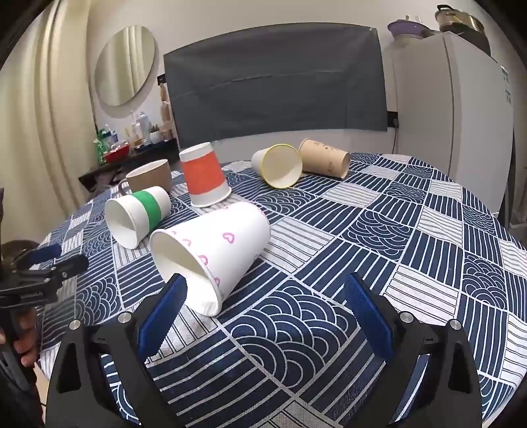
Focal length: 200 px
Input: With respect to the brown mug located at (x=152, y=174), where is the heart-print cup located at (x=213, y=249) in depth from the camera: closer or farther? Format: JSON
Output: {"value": "closer"}
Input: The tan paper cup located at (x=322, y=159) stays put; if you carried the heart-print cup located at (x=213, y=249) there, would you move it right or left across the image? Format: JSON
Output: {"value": "right"}
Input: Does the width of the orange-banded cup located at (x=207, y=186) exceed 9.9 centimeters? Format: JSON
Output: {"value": false}
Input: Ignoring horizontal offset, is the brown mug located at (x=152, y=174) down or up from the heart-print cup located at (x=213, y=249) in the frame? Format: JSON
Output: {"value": "up"}
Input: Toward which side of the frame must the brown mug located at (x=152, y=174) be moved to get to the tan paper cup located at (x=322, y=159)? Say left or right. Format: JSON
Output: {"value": "right"}
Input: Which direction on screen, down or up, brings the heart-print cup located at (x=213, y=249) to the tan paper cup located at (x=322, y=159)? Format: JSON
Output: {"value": "up"}
